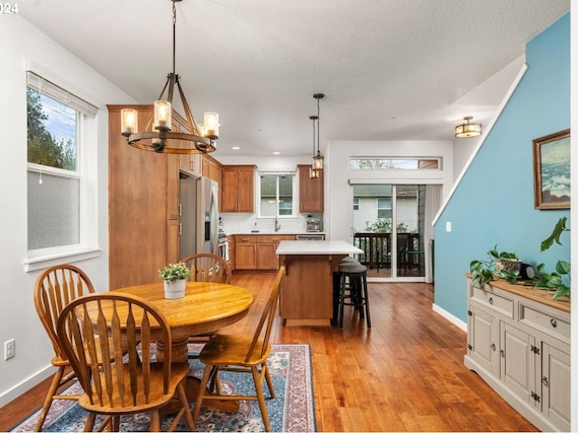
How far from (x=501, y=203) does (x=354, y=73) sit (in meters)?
1.81

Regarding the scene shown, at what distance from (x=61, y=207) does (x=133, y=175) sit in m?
0.70

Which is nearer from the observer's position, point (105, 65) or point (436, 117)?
point (105, 65)

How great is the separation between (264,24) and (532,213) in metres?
2.44

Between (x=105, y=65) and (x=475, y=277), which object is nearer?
(x=475, y=277)

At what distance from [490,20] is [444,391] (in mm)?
2670

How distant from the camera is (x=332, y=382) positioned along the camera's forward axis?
2358mm

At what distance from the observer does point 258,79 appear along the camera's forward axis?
3229mm

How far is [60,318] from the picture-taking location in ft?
4.34

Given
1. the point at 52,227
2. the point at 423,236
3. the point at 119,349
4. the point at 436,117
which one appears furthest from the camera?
the point at 423,236

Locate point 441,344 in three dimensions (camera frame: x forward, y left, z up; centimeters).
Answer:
(306, -148, -124)

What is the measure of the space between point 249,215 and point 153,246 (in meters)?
4.13

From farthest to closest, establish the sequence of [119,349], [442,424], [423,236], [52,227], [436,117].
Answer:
[423,236]
[436,117]
[52,227]
[442,424]
[119,349]

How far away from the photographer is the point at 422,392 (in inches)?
87.0

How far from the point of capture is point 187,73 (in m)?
3.10

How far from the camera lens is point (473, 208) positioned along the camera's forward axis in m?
3.18

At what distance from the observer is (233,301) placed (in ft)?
6.39

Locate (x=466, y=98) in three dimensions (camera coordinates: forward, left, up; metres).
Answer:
(3.75, -2.13, 1.41)

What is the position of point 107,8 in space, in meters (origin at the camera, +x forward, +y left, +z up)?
(2.14, 1.20, 1.38)

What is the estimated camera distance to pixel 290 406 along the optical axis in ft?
6.74

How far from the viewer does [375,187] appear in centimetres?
595

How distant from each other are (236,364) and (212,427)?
0.41 meters
